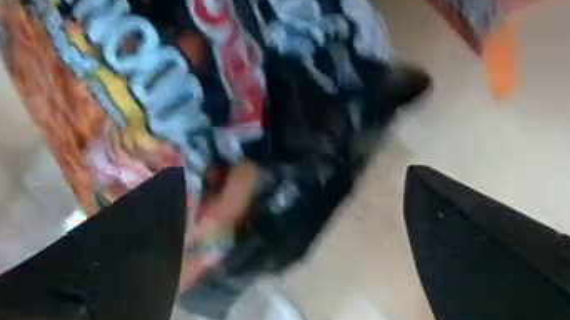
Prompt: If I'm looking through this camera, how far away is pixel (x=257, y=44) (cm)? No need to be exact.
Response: 12

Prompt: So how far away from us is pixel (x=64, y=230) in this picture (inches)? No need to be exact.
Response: 11

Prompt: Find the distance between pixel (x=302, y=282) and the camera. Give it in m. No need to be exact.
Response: 0.21

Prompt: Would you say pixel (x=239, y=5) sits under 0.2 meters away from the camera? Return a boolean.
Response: true

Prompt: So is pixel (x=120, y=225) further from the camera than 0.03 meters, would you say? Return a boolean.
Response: true

